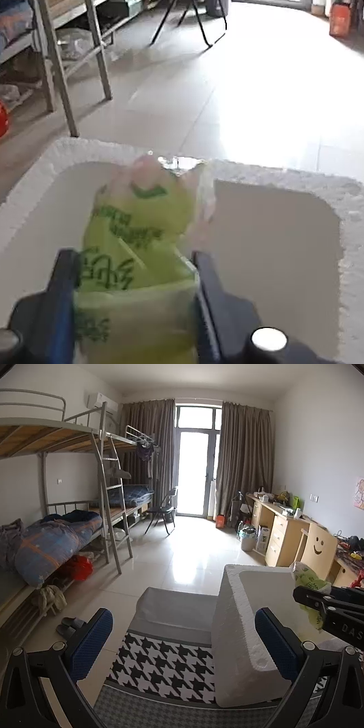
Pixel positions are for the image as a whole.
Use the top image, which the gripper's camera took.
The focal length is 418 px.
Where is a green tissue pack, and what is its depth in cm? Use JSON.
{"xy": [134, 291], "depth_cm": 9.8}
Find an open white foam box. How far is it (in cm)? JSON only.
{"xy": [357, 236], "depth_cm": 16.0}
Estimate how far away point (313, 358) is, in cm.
7.0
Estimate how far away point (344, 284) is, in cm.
14.2
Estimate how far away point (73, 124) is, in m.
1.86
